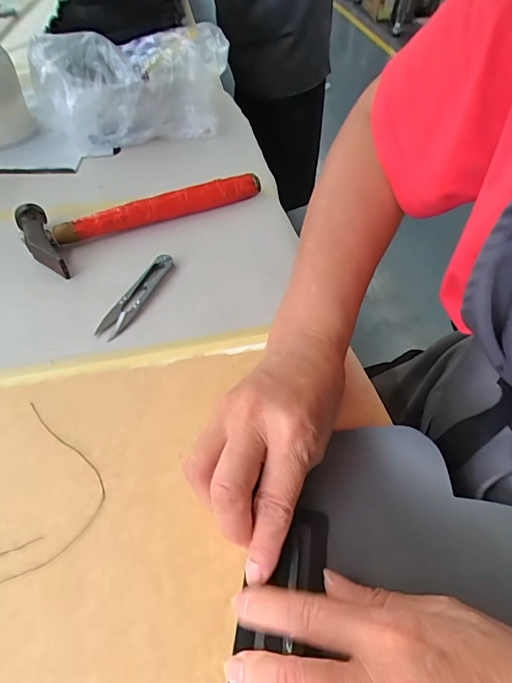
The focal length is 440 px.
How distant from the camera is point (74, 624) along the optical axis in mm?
234

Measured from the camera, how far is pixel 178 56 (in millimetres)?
530

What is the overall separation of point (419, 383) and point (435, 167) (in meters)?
0.22

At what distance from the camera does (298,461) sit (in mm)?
234

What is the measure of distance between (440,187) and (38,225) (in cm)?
35.1

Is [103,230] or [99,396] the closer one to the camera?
[99,396]

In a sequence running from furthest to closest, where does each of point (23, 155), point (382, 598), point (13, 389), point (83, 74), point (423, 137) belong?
point (23, 155) > point (83, 74) > point (13, 389) > point (423, 137) > point (382, 598)

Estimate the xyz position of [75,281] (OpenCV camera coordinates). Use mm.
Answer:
(-165, -55, 407)

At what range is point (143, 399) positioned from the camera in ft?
1.06

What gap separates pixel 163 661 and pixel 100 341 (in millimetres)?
223

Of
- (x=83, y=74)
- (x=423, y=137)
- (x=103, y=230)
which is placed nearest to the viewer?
(x=423, y=137)

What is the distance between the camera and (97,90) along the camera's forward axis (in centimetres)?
49.1

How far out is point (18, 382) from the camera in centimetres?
33.3

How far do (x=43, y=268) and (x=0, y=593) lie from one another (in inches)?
10.75

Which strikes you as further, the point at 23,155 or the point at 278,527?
the point at 23,155

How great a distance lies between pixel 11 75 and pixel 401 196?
0.49 meters

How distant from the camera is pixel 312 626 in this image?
20.2 centimetres

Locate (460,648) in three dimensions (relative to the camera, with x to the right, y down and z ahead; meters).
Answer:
(0.083, 0.124, 0.180)

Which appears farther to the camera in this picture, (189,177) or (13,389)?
(189,177)

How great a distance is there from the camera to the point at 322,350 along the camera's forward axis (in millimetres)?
287

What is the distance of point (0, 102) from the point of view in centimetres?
53.6

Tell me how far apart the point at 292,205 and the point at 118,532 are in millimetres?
1486

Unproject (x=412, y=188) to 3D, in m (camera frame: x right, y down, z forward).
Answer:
(0.110, -0.108, 0.314)
